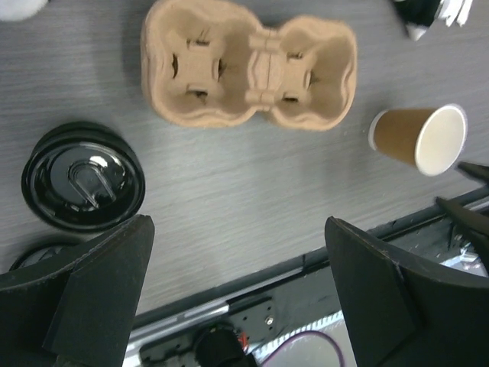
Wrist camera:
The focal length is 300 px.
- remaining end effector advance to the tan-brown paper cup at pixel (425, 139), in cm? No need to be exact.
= 19
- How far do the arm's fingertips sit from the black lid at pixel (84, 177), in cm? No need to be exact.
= 17
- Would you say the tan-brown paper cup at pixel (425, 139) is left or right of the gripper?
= right
